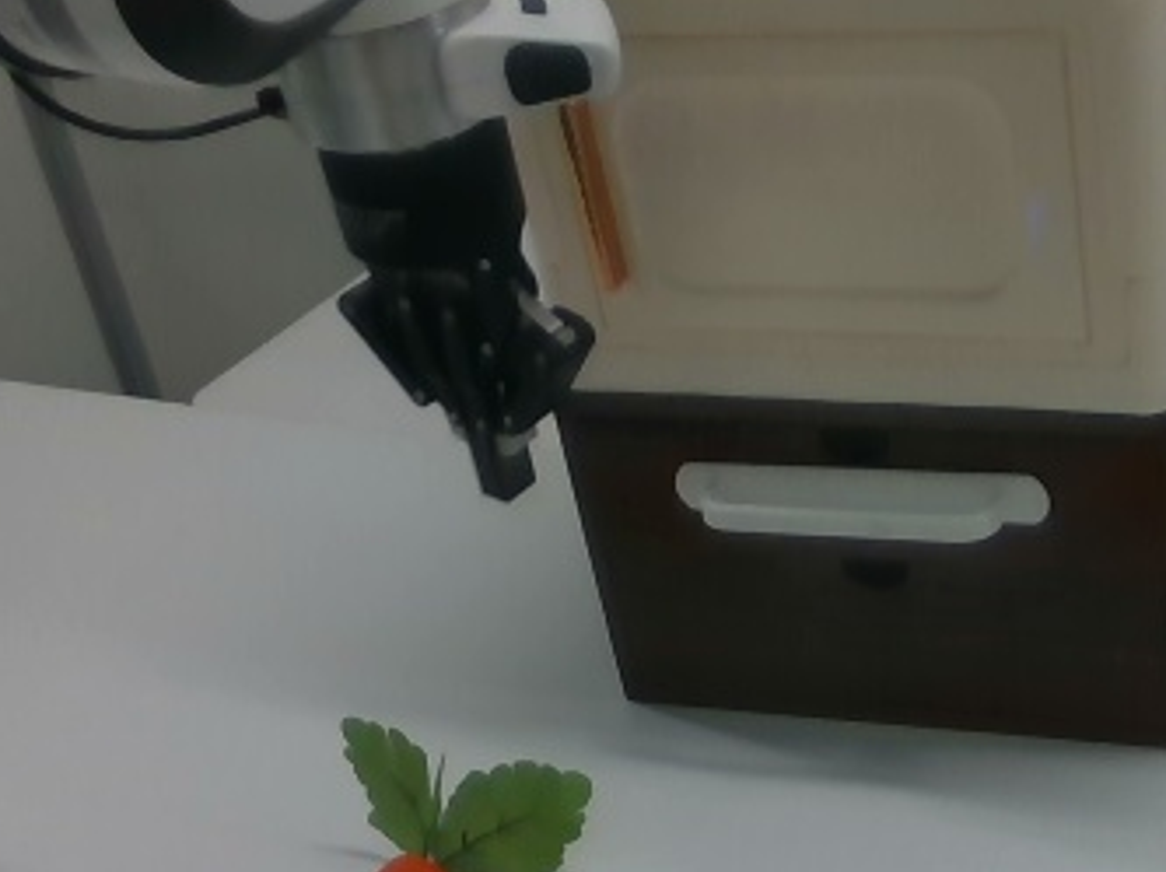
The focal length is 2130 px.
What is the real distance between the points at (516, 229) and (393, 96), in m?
0.084
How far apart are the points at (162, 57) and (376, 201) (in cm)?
13.9
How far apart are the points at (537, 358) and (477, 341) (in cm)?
3.3
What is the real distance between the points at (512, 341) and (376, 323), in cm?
7.2
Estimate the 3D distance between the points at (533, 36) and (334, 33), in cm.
7.4
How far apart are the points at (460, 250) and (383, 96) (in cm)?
7.3
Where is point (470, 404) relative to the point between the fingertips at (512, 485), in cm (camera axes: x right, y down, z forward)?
-1.3, -3.4, -2.9
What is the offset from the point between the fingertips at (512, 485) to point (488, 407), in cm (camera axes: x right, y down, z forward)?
-0.2, -3.1, -4.5
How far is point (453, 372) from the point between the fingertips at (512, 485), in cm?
6.5
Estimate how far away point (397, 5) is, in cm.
78.6
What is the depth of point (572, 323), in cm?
87.9
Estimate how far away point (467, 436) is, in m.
0.937
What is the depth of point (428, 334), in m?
0.901
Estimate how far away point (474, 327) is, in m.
0.887
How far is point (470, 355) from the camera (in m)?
0.892
